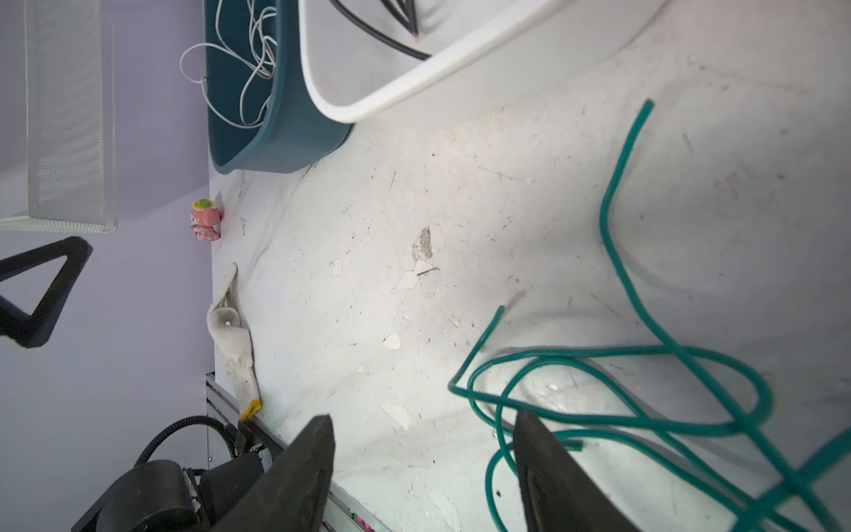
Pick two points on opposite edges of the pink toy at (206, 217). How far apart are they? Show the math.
True size: about 6.2 cm
Edge pixels: (206, 199), (206, 241)
Size in the image = 241 - 199 = 42 px
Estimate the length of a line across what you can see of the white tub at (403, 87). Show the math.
True size: about 13.3 cm
Edge pixels: (302, 64), (595, 64)
Size in the image = 595 - 302 = 293 px
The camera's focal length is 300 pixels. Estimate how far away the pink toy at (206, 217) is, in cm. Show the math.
Distance from the camera = focal length * true size / size in the image = 300 * 6.2 / 42 = 44.3 cm
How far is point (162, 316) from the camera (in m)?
0.522
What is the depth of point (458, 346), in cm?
16.9
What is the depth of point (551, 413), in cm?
13.4
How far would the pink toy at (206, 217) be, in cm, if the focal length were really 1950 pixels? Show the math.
Distance from the camera = focal length * true size / size in the image = 1950 * 6.2 / 42 = 287.9 cm
